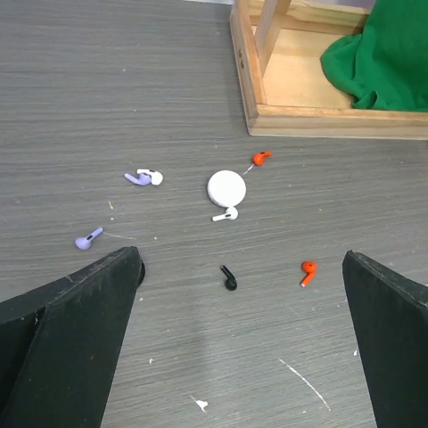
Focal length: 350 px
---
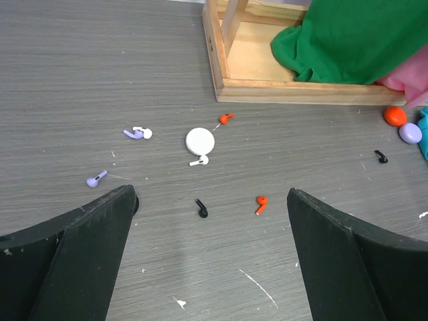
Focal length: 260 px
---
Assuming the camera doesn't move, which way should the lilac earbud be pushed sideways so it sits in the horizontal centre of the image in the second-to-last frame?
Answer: right
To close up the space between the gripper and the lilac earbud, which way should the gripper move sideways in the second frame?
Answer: left
